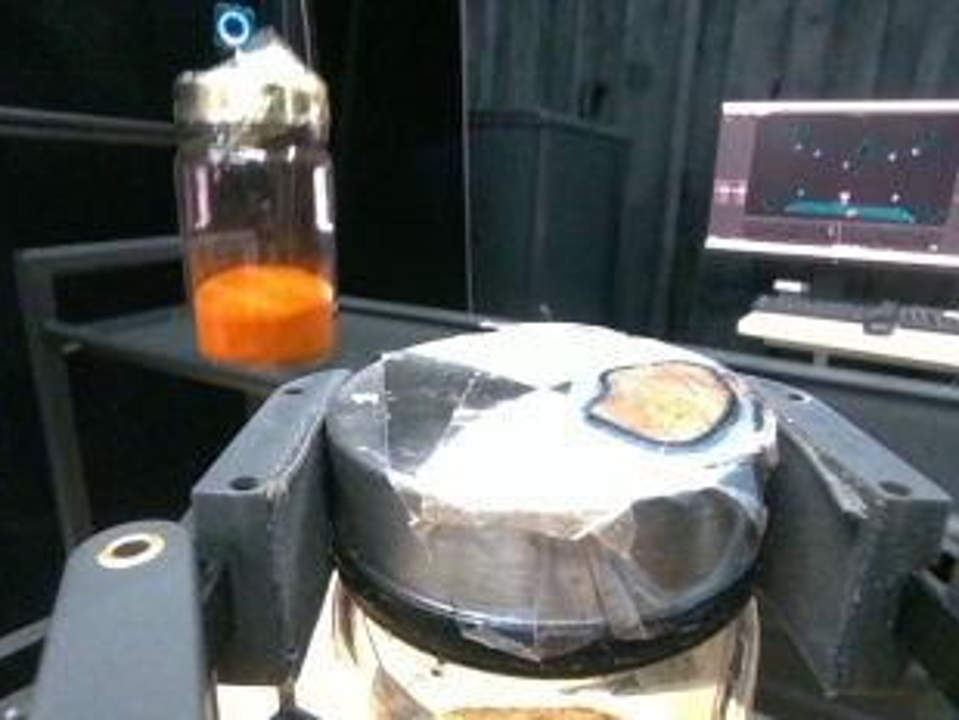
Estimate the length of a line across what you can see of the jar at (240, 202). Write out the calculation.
Real size ≈ 5.5 cm
Edges: (177, 207), (329, 197)
Size in pixels = sqrt((329 - 177)^2 + (207 - 197)^2) = 152 px
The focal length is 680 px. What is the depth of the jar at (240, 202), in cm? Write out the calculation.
Distance from the camera = focal length * real size / size in pixels = 680 * 5.5 / 152 = 24.6 cm
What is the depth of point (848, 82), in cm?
192.4
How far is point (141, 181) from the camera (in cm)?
123.8
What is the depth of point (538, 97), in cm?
240.6
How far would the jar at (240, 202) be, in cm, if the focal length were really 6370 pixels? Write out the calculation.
Distance from the camera = focal length * real size / size in pixels = 6370 * 5.5 / 152 = 230.5 cm
